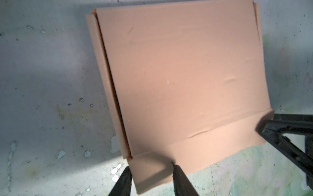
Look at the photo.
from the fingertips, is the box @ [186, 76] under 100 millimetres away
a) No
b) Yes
b
